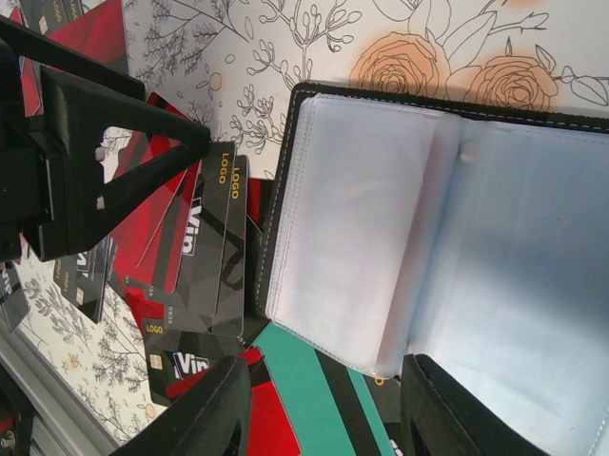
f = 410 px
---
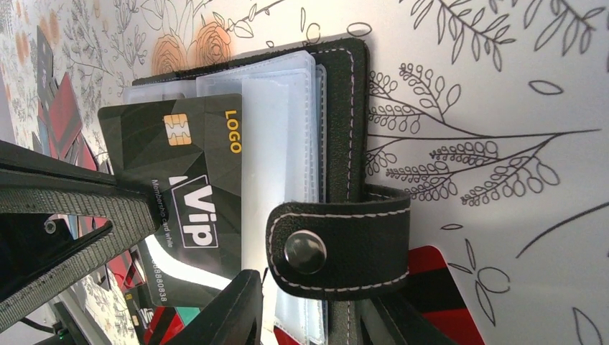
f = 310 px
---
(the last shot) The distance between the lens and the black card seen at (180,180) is 0.116 m.
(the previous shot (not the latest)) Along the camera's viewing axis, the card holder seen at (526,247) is 0.119 m out.
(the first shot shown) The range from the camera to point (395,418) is 0.159 m.
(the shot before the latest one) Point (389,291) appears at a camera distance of 0.142 m.
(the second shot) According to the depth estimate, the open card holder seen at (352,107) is 0.085 m from the camera.
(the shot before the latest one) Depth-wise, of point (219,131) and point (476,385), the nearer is point (476,385).
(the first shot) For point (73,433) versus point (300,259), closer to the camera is point (300,259).
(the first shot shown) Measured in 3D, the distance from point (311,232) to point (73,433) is 0.291 m.
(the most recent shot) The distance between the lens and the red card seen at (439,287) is 0.082 m.
